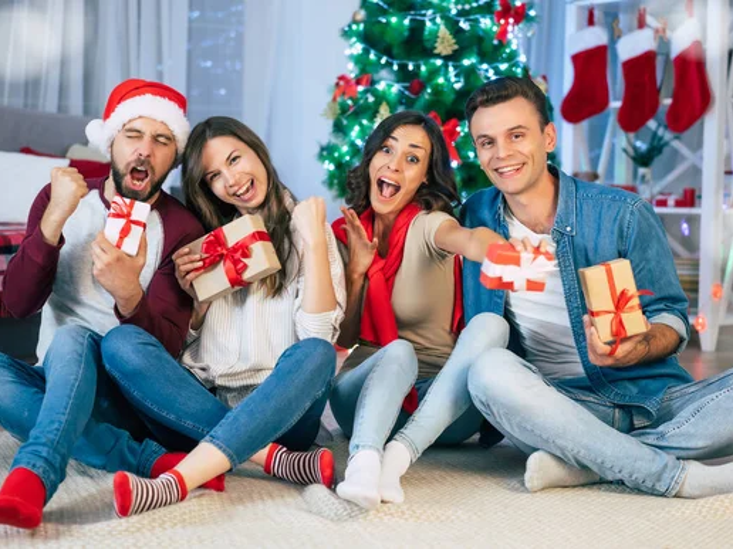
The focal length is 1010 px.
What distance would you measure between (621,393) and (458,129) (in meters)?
1.97

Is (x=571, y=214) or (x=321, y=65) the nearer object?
(x=571, y=214)

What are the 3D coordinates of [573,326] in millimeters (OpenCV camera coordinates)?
(404, 103, 1987)

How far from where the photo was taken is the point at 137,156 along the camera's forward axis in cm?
205

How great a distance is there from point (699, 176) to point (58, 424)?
3713 mm

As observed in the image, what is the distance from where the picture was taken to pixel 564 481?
1892mm

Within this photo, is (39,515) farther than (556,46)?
No

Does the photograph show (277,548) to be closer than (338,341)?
Yes

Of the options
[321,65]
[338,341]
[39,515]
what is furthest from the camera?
[321,65]

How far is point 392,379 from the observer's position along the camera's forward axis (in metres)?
1.89

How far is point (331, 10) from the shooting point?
5147mm

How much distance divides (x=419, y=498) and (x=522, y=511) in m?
0.19

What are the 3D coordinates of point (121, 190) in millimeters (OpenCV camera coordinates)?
(-493, -169, 2036)

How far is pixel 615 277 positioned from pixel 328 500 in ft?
2.12

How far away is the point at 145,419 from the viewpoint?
1.93 m

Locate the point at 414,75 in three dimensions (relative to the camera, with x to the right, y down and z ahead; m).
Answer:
(0.18, -0.76, 3.90)

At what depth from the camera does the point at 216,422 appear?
1.85 metres

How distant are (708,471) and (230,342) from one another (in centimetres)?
94

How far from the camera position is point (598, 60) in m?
4.25

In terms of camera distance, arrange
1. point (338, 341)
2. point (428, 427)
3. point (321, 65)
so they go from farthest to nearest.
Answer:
point (321, 65)
point (338, 341)
point (428, 427)

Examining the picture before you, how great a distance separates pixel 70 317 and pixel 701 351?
2631 mm

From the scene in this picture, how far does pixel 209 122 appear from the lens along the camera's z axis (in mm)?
2096

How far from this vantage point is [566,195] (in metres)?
2.04
